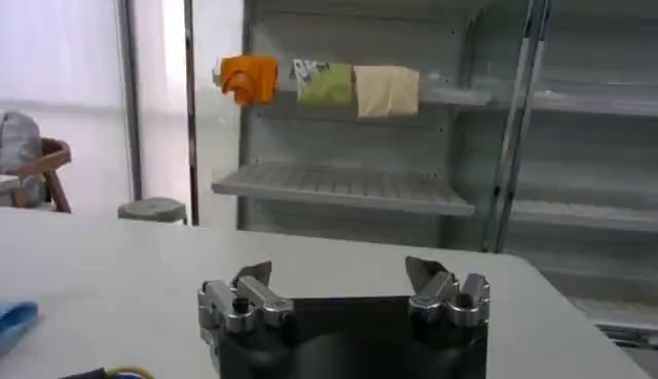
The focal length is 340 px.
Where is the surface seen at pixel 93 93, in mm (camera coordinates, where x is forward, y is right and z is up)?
(1805, -1287, 549)

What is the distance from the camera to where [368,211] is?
1531 mm

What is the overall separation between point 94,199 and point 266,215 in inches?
45.64

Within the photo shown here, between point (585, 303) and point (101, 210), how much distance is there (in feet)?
8.326

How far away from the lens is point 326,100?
1.088m

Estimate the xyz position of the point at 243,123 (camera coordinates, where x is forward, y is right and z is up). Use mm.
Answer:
(1510, -399, 322)

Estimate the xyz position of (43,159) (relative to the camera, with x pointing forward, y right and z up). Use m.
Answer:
(1.399, -1.203, 0.153)

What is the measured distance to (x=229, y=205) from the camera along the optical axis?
1622mm

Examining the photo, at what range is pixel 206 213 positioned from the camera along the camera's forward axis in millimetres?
1467

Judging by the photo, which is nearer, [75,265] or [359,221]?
[75,265]

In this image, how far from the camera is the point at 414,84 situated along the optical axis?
1066mm

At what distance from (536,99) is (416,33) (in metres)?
0.585

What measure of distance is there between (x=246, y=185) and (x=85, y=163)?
4.343 ft

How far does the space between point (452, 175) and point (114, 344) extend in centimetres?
135.7

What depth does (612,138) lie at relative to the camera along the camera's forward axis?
138.9 centimetres

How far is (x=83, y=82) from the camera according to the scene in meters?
1.794

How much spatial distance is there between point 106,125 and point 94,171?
0.948ft

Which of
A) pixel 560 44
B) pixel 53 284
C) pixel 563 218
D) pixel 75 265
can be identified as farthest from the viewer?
pixel 560 44

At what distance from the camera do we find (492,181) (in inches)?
41.43

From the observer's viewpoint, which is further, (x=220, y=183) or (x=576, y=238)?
(x=576, y=238)

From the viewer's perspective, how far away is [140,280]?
17.96 inches

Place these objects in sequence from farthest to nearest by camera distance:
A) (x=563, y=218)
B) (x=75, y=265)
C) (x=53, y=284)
(x=563, y=218)
(x=75, y=265)
(x=53, y=284)
